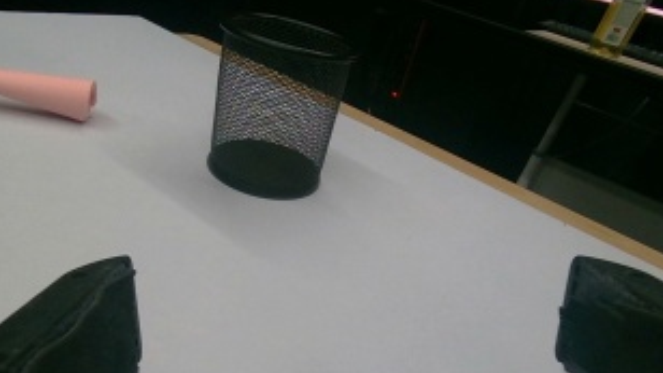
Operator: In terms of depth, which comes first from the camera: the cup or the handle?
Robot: cup
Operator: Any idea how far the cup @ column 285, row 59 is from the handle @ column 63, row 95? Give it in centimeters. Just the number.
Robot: 17.0
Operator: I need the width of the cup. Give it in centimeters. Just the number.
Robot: 7.9
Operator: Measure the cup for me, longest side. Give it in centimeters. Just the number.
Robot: 12.5
